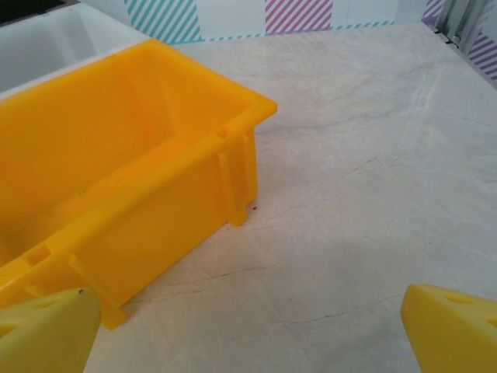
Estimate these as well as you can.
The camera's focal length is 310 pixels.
Input: what's the in-plane offset to the white bin at column 46, row 47 from the tool tip's line
I need it in millimetres. Answer in a sentence.
Output: The end effector points straight at the white bin at column 46, row 47 after shifting 180mm to the left and 66mm up.
Input: Along the gripper's pointing direction, would the orange-yellow bin at column 139, row 155 lie beyond a 300mm advance? Reply YES or NO.
Output: NO
Input: Say whether the arm needs to shift left or right to align with the orange-yellow bin at column 139, row 155. Answer in a sentence.
Output: Relative to the end effector, the orange-yellow bin at column 139, row 155 falls on the left.
Input: Along the gripper's axis, how far is the white bin at column 46, row 47 ahead of the jaws, in millimetres? Answer in a sentence.
Output: Ignoring sideways offset, the white bin at column 46, row 47 is ahead of the fingertips along the approach axis by 228mm.
